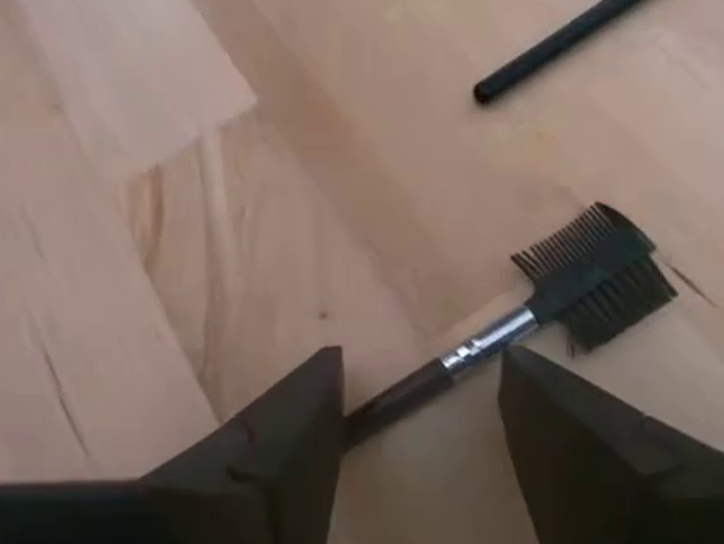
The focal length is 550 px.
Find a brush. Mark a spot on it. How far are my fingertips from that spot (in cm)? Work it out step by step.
Where the fingertips would meet: at (430, 370), depth ~ 10.9 cm
Brush: at (601, 282), depth ~ 9.6 cm
Ahead = object depth - fingertip depth = 9.6 - 10.9 = -1.3 cm
Right of the fingertips ~ 2.9 cm
Down from the fingertips ~ -1.7 cm
Straight-line distance = sqrt(ahead**2 + right**2 + down**2) = sqrt((-1.3)**2 + 2.9**2 + (-1.7)**2) = 3.6 cm
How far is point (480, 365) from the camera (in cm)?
9.6
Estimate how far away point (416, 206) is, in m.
0.108
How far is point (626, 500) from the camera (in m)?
0.064
